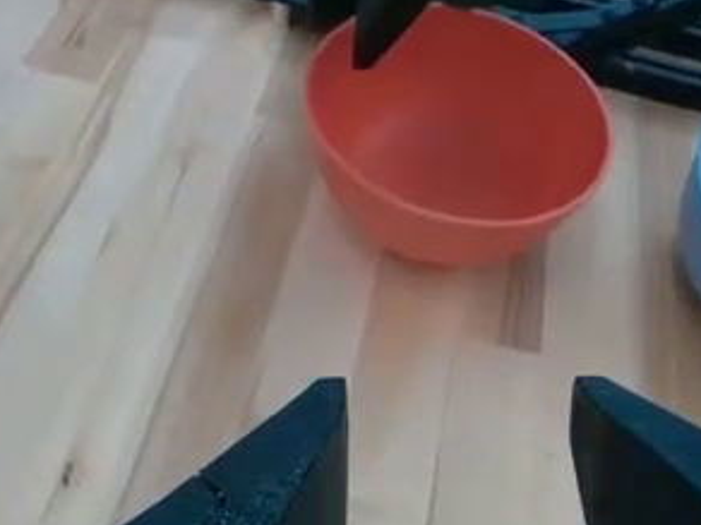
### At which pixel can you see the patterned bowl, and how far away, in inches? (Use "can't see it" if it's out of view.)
can't see it

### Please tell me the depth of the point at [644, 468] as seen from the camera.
3.1in

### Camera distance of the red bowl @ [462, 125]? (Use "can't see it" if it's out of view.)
17.1in

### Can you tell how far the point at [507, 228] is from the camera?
12.9in

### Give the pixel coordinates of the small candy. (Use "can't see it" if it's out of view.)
can't see it

